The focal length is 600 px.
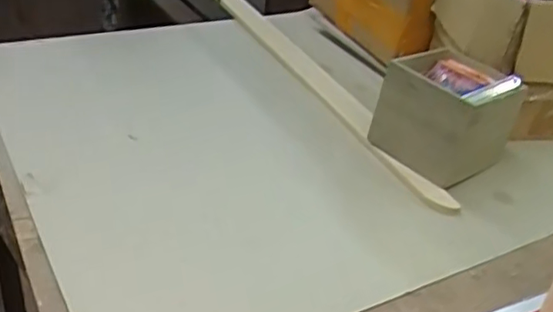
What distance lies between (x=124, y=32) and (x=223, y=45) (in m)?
0.184

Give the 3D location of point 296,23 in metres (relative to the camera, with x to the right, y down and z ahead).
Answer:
(0.038, -0.249, 1.130)

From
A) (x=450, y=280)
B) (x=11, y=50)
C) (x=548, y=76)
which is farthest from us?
(x=11, y=50)

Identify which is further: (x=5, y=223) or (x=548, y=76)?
(x=548, y=76)

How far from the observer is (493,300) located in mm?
587

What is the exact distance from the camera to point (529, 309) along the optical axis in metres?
0.562

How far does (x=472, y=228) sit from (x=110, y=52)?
600 mm

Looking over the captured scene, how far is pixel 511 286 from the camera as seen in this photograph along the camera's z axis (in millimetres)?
609

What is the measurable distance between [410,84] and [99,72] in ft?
1.665

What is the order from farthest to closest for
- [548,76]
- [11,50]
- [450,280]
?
[11,50], [548,76], [450,280]

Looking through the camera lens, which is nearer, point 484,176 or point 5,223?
point 5,223

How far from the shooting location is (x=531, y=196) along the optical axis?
715 millimetres

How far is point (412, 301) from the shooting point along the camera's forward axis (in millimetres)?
578

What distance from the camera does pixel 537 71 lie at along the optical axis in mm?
745

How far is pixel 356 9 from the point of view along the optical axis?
0.993 metres

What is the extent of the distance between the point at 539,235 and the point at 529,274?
0.068 m

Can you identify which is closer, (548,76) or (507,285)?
(507,285)

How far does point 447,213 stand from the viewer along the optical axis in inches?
27.41

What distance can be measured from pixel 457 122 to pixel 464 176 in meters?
0.092

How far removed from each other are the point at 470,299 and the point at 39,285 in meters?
0.408

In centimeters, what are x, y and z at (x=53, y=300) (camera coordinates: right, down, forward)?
(-19.4, 12.6, 52.4)

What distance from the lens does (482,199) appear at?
0.725 meters

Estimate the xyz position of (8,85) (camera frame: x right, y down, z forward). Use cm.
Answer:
(-42.5, -11.1, 95.1)
